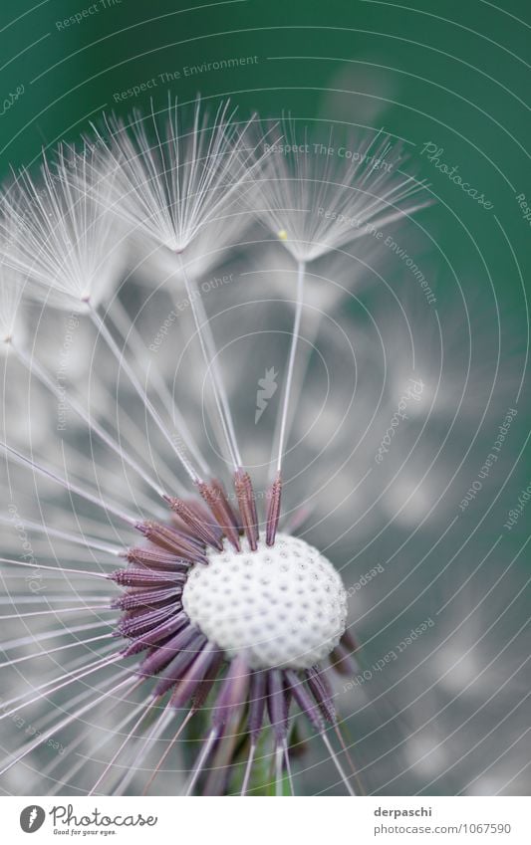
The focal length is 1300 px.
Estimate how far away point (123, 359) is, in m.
0.067
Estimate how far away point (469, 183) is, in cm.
6.4
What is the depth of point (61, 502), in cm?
6.7
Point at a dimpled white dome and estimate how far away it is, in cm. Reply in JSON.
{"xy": [268, 603], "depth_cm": 5.8}
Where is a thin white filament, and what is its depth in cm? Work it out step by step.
Pixel: (291, 358)
Opposite edges: (279, 470), (303, 261)
Apparent span = sqrt((303 - 279)**2 + (470 - 261)**2) = 210 px
Real span ~ 1.1 cm
Distance = focal length * real span / apparent span = 1300 * 1.1 / 210 = 6.8 cm
